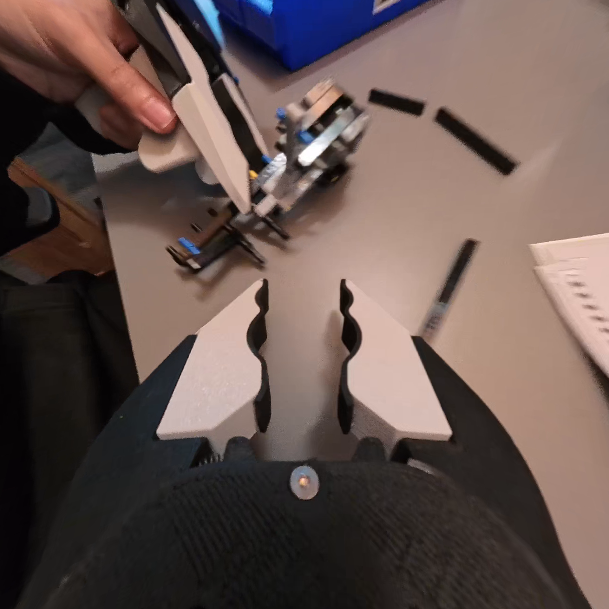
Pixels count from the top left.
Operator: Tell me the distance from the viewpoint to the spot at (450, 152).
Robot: about 8.6 in
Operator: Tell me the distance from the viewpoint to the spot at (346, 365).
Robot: about 3.2 in
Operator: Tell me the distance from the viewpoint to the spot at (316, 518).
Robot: about 1.8 in
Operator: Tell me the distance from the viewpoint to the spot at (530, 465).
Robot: about 5.3 in
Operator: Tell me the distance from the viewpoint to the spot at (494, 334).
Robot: about 6.4 in
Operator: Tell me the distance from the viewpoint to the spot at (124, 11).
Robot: about 4.7 in
